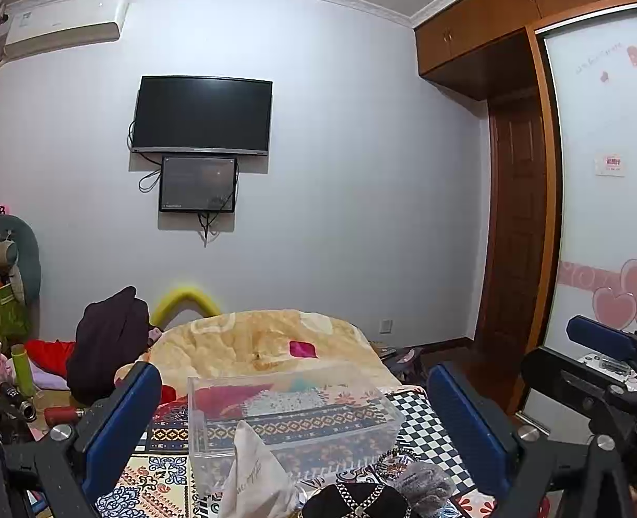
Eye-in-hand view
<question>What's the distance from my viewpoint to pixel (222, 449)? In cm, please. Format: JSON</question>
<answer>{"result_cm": 35.9}</answer>
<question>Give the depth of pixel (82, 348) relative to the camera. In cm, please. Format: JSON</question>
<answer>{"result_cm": 75.2}</answer>
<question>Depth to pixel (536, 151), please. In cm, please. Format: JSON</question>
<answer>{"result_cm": 178.7}</answer>
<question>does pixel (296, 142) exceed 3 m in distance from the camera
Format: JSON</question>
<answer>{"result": false}</answer>
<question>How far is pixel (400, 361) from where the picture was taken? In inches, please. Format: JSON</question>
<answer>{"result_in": 65.7}</answer>
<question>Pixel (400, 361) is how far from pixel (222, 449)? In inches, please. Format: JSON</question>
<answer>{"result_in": 57.7}</answer>
